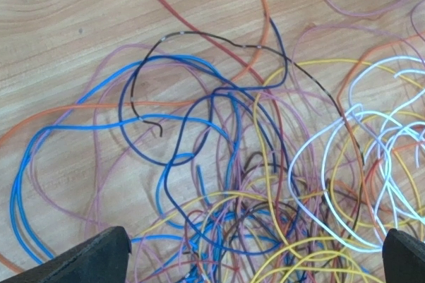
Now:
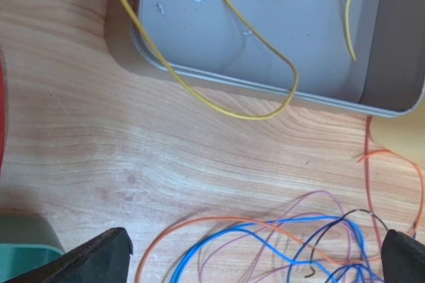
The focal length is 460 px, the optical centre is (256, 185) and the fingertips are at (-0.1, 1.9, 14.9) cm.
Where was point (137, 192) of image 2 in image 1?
out of view
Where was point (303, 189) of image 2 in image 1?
[98, 58]
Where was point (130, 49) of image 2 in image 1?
out of view
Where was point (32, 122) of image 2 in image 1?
out of view
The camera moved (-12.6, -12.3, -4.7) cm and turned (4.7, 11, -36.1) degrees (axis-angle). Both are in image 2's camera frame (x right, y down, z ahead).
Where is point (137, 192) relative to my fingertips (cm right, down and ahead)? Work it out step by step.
In image 1: out of view, so can't triangulate
Depth ≈ 26.8 cm
Right of the camera = (x − centre x) × depth ÷ focal length = (137 − 256) × 26.8 ÷ 460 = -6.9 cm
Down from the camera = (y − centre y) × depth ÷ focal length = (192 − 185) × 26.8 ÷ 460 = 0.4 cm
From the fingertips = (right, down, depth) − fingertips = (-6.9, 0.4, 26.8) − (-0.1, 1.9, 14.9) = (-6.8, -1.5, 11.9) cm
Would the fingertips close on that exact spot? no
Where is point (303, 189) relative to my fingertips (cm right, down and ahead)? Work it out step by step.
In image 1: (98, 58)
Lens distortion: small
Corrected for the turn = (98, 58) rotated by (-4.7, -11, 36.1) degrees = (105, -10)
Parallax in y = -10 − 189 = -199 px
Pixels from centre = -10 − 185 = -195 px
Depth = (focal length × move down − pixels from centre × move ahead) ÷ parallax = (460 × (-12.3) − (-195) × (-4.7)) ÷ (-199) = (-5658 − 916.5) ÷ (-199) = -6574.5 ÷ (-199) = 33.0 cm
Right of the camera = (x − centre x) × depth ÷ focal length = (303 − 256) × 33.0 ÷ 460 = 3.4 cm
Down from the camera = (y − centre y) × depth ÷ focal length = (189 − 185) × 33.0 ÷ 460 = 0.3 cm
From the fingertips = (right, down, depth) − fingertips = (3.4, 0.3, 33.0) − (-0.1, 1.9, 14.9) = (3.5, -1.6, 18.1) cm
Would the fingertips close on that exact spot? no
